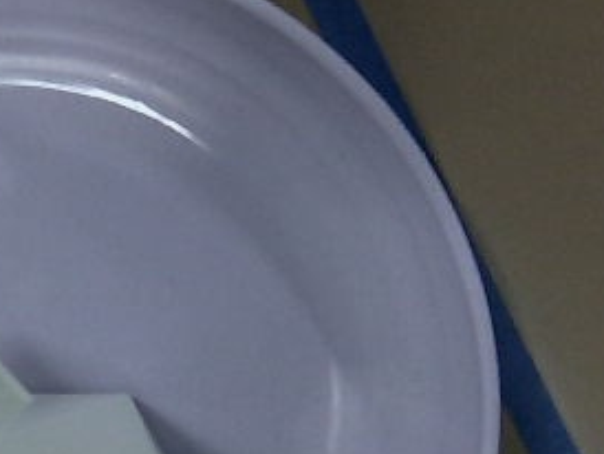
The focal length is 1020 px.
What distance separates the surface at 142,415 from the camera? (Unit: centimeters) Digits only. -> 22.6
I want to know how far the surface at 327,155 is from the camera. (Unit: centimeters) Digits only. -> 21.4
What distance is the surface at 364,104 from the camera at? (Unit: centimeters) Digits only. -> 20.7
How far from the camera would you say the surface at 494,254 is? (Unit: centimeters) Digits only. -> 23.2
